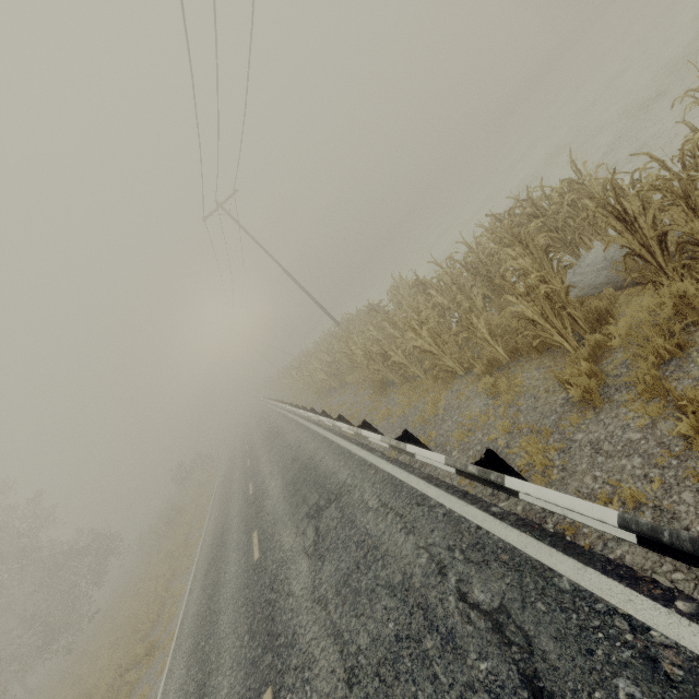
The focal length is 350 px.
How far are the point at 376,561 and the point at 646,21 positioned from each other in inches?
1334

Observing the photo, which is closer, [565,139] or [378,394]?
[378,394]

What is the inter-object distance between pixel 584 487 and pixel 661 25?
25424 mm

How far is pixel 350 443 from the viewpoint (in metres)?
9.67

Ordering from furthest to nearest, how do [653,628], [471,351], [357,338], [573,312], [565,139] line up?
[565,139], [357,338], [471,351], [573,312], [653,628]

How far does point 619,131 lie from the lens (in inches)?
437

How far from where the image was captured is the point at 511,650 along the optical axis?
2969 mm

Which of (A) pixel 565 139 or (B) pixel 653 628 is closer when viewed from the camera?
(B) pixel 653 628

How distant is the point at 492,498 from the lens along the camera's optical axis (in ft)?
14.8

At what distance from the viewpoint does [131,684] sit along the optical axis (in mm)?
10672

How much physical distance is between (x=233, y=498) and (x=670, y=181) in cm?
1848

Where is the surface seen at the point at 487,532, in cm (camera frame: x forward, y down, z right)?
(404, 212, 160)

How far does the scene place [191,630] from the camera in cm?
936

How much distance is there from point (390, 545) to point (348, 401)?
8.31 metres

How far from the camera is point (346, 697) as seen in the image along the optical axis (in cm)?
389

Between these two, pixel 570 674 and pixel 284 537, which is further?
pixel 284 537

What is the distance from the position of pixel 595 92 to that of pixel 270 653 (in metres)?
26.6

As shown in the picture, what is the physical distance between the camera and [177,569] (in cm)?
1708

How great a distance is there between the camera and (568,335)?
509 centimetres

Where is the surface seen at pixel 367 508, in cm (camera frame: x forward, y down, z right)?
(645, 293, 33)

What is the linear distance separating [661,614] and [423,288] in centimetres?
980

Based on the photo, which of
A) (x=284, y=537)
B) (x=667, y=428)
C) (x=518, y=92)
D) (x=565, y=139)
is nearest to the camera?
(x=667, y=428)
